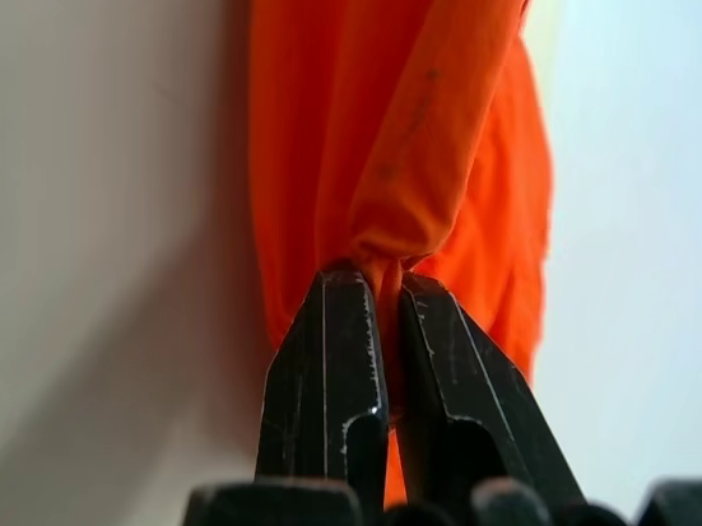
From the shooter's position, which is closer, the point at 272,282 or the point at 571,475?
the point at 571,475

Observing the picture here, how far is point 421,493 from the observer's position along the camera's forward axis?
68 millimetres

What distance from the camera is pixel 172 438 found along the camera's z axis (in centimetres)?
10.7

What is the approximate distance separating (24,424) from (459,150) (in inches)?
3.42

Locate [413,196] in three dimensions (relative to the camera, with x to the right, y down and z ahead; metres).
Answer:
(0.010, -0.011, 0.081)

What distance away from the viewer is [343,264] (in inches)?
3.34

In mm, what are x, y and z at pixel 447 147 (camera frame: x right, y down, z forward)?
(16, -19, 81)

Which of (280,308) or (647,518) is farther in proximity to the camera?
(280,308)

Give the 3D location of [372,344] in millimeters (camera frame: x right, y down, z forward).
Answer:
(3, 11, 68)

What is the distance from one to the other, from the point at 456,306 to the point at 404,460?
24 mm

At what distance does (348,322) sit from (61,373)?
0.182ft

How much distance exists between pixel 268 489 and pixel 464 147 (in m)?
0.059

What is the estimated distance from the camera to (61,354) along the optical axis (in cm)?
8.8

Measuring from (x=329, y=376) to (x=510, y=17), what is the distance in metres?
0.065

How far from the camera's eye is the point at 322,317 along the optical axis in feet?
0.234

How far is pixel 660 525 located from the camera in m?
0.050

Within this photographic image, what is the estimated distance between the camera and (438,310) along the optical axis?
7.5 centimetres

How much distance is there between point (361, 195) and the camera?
84 mm

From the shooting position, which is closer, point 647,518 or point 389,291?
point 647,518

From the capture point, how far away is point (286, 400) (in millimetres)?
62
